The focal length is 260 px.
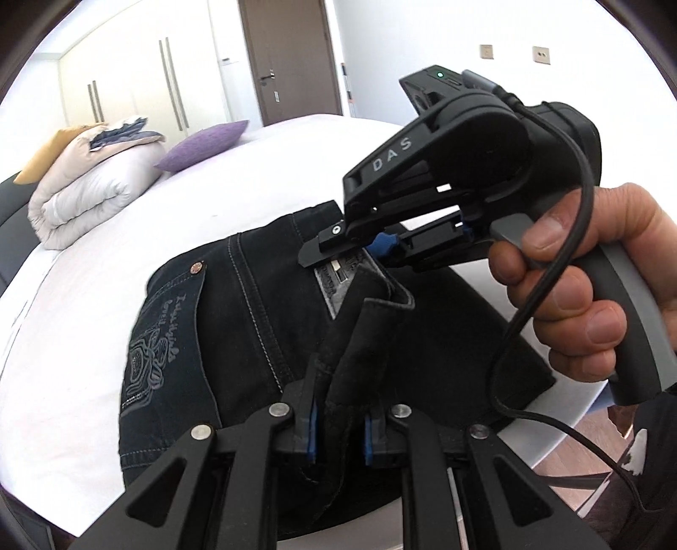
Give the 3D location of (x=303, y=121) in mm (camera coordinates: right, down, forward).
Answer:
(-196, -910, 1153)

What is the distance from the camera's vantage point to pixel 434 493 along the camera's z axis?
0.044m

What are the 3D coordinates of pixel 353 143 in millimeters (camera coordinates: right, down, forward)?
(34, -377, 575)

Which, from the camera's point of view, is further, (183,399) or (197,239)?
(197,239)

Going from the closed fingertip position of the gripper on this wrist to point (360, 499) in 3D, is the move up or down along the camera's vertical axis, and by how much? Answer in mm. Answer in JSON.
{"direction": "down", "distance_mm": 71}

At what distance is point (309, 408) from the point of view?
0.079 m

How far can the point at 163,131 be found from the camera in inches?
69.88

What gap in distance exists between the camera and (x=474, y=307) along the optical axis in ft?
0.561

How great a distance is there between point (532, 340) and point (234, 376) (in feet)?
0.701

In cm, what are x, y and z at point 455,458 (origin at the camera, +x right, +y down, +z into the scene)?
(3.5, 5.0, 6.2)

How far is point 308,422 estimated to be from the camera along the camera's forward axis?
74mm

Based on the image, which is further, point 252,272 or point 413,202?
point 252,272

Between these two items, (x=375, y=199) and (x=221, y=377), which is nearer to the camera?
(x=375, y=199)

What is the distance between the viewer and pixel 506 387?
130 mm

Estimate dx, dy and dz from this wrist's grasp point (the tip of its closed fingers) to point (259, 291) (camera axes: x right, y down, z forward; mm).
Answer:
(-61, -36, 61)

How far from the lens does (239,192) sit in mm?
481

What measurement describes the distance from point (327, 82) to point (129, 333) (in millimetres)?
3374

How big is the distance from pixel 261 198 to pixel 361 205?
1.197 ft

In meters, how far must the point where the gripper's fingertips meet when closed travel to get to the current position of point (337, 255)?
0.071

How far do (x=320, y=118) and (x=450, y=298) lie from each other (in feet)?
4.352

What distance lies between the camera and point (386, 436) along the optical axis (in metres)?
0.071

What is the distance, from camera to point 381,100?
1992 mm

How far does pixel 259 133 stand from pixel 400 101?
1.359 m

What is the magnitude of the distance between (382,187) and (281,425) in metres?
0.098

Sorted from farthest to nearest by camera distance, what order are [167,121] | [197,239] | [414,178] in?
[167,121], [197,239], [414,178]

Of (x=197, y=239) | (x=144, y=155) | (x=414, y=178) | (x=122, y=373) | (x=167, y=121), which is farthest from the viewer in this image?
(x=167, y=121)

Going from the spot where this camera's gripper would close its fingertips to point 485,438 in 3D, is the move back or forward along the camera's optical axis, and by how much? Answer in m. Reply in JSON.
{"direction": "back", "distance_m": 0.070}
